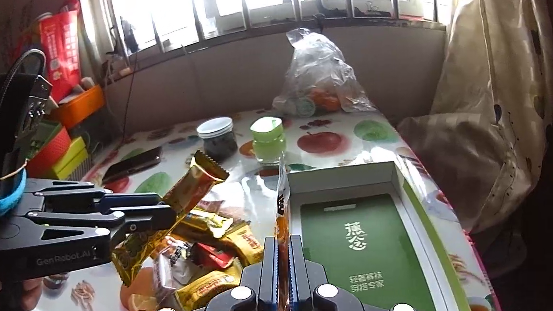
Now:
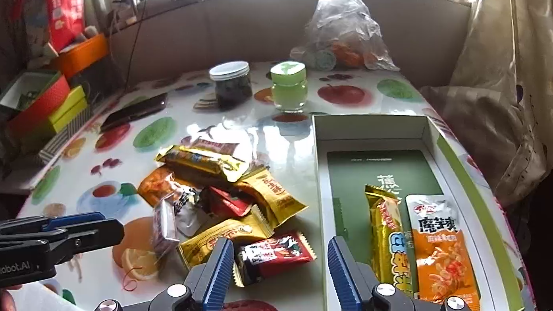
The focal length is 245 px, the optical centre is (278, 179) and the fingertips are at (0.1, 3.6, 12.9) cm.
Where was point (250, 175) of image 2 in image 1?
[233, 231]
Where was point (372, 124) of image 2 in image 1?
[342, 175]
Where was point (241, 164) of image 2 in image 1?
[226, 220]
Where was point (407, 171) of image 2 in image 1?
[375, 216]
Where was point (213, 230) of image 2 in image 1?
[202, 279]
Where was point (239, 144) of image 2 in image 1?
[224, 201]
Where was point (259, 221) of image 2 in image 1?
[239, 271]
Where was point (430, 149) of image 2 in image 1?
[399, 193]
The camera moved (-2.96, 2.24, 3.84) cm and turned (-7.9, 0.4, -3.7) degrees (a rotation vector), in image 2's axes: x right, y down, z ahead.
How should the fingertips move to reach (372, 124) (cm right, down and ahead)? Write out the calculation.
Match in image 1: (342, 175)
Lens distortion: too large to triangulate
Depth ≈ 27.1 cm
Right of the camera ≈ 11.2 cm
Down from the camera ≈ -6.5 cm
From the fingertips = (right, down, depth) - fingertips = (11.2, -6.5, 27.1) - (0.1, 3.6, 12.9) = (11.1, -10.1, 14.2) cm
Between the fingers? no
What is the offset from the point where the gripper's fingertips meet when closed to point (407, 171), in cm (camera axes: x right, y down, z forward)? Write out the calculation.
Match in image 1: (375, 216)
Lens distortion: too large to triangulate
Depth ≈ 23.9 cm
Right of the camera ≈ 14.0 cm
Down from the camera ≈ -0.9 cm
From the fingertips = (right, down, depth) - fingertips = (14.0, -0.9, 23.9) - (0.1, 3.6, 12.9) = (13.9, -4.5, 11.0) cm
Between the fingers? no
